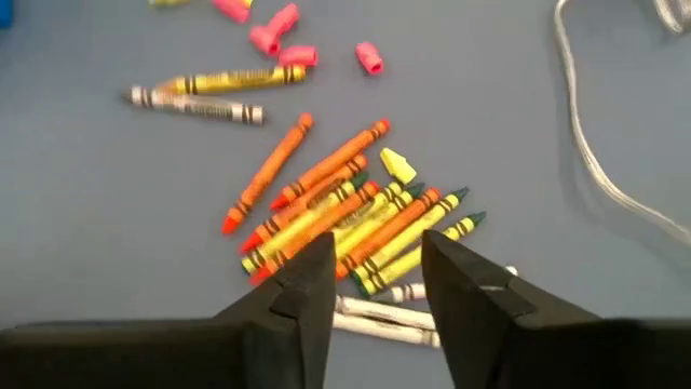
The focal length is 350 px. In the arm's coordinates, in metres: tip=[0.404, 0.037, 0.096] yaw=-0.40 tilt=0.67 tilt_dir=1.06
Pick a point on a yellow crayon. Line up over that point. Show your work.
Yellow crayon: at (378, 259)
Spot straight below the gripper: (349, 275)
Gap right in the picture ≈ 0.016 m
Gap up in the picture ≈ 0.009 m
Picture right, in the arm's axes = (cos(yaw), sin(yaw)) = (cos(-0.40), sin(-0.40)) = (0.921, -0.389)
Picture up, in the arm's axes = (-sin(yaw), cos(yaw)) = (0.389, 0.921)
Move = gap right × picture right + gap up × picture up = 0.016 × (0.921, -0.389) + 0.009 × (0.389, 0.921) = (0.018, 0.002) m
New position = tip + move = (0.404, 0.037) + (0.018, 0.002) = (0.422, 0.039) m
Distance to move = √(0.018² + 0.002²) = 0.018 m
Lined up already (within 0.02 m)? 0.018 < 0.02, so yes
